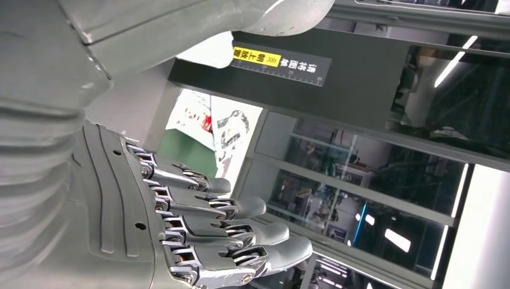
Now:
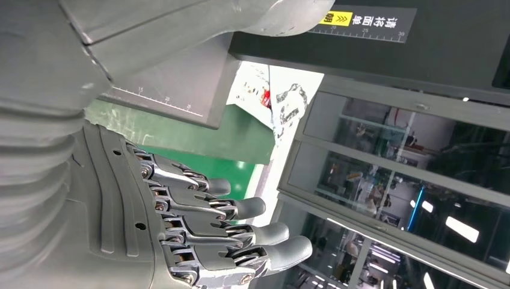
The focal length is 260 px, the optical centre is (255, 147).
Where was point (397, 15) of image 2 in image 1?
[316, 62]
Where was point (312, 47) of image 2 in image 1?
[245, 83]
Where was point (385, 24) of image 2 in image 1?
[307, 69]
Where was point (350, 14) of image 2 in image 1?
[279, 57]
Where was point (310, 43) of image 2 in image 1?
[244, 78]
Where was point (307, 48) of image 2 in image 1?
[241, 83]
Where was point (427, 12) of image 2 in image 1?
[339, 63]
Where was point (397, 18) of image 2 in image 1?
[316, 65]
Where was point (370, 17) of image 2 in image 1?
[295, 61]
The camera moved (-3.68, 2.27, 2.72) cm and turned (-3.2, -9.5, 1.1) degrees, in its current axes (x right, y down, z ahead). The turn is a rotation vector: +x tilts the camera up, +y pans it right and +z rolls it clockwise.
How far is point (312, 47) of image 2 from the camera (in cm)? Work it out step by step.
Match in image 1: (245, 83)
Lens distortion: small
With the camera's turn undone = (245, 83) rotated by (3.2, 9.5, -1.1) degrees = (287, 67)
Shift in x = 287 - 312 = -25 px
Pixels from centre = 287 - 255 = 32 px
Depth = (focal length * move right - pixels from centre * move ahead) / shift = (260 * (-3.68) - 32 * 2.72) / (-25) = (-956.8 - 87.04) / (-25) = -1043.84 / (-25) = 41.8 cm
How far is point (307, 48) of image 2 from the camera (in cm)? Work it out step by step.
Match in image 1: (241, 83)
Lens distortion: small
With the camera's turn undone = (241, 83) rotated by (3.2, 9.5, -1.1) degrees = (283, 67)
Shift in x = 283 - 307 = -24 px
Pixels from centre = 283 - 255 = 28 px
Depth = (focal length * move right - pixels from centre * move ahead) / shift = (260 * (-3.68) - 28 * 2.72) / (-24) = (-956.8 - 76.16) / (-24) = -1032.96 / (-24) = 43.0 cm
